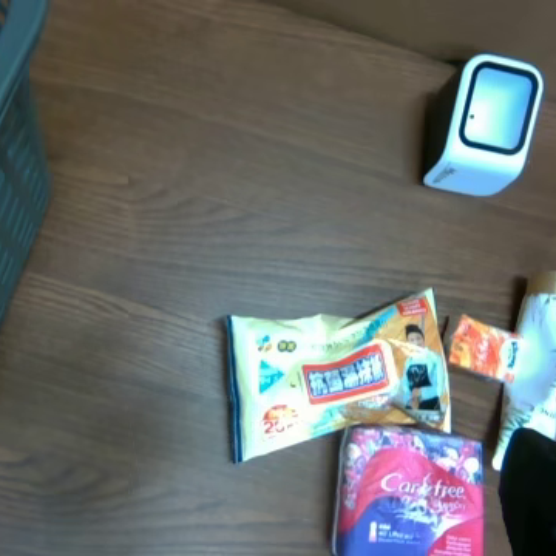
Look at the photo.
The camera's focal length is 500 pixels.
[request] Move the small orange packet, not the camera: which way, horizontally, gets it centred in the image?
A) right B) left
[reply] B)
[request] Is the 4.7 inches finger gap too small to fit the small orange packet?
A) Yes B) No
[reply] B)
